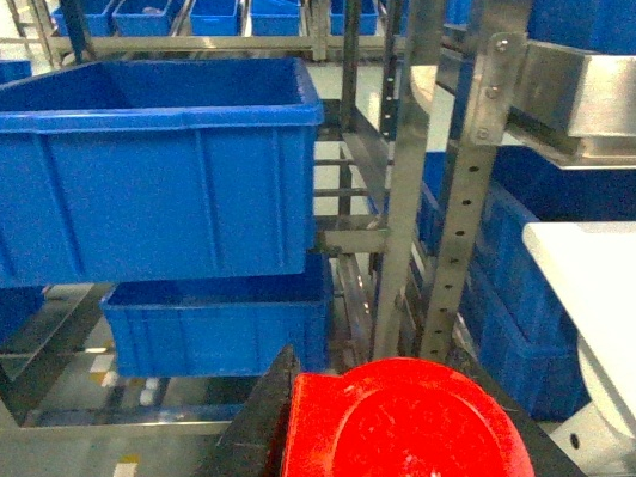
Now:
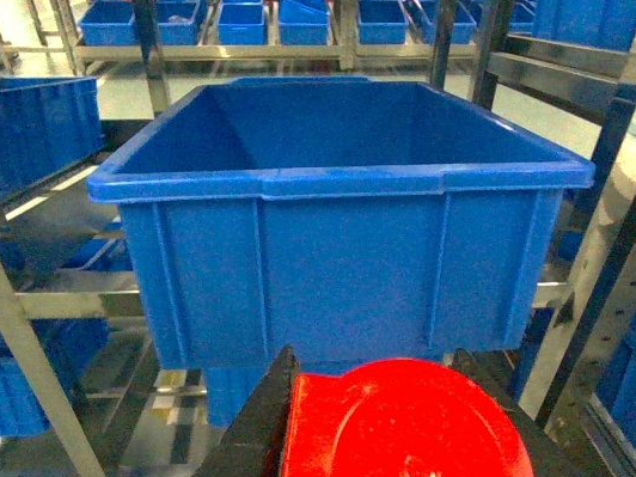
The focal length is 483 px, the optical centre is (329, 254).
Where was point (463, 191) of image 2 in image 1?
[208, 128]
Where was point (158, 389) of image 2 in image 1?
[86, 349]
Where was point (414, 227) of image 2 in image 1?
[179, 163]
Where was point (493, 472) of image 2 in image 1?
on the gripper
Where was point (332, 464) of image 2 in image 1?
on the gripper
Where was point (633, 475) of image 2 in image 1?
hidden
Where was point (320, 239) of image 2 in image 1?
[100, 173]
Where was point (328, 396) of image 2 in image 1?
on the gripper
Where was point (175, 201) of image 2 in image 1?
out of view
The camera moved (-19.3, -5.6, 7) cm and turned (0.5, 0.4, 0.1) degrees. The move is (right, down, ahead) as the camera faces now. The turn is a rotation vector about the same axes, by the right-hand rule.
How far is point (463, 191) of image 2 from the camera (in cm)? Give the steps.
Match in image 1: (208, 128)
Lens distortion: small
With the camera's turn undone = (208, 128) rotated by (-0.5, -0.4, -0.1) degrees = (204, 132)
Disparity in x = 204 - 463 = -259 px
Pixels from centre = 204 - 329 = -125 px
Depth = (focal length · move right - pixels from centre · move ahead) / disparity = (483 · (-19.3) - (-125) · 7) / (-259) = (-9321.9 - (-875)) / (-259) = -8446.9 / (-259) = 32.6 cm
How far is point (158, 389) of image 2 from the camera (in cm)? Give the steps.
Match in image 1: (86, 349)
Lens distortion: small
With the camera's turn undone = (86, 349) rotated by (-0.5, -0.4, -0.1) degrees = (81, 354)
Disparity in x = 81 - 158 = -77 px
Pixels from centre = 81 - 329 = -248 px
Depth = (focal length · move right - pixels from centre · move ahead) / disparity = (483 · (-19.3) - (-248) · 7) / (-77) = (-9321.9 - (-1736)) / (-77) = -7585.9 / (-77) = 98.5 cm
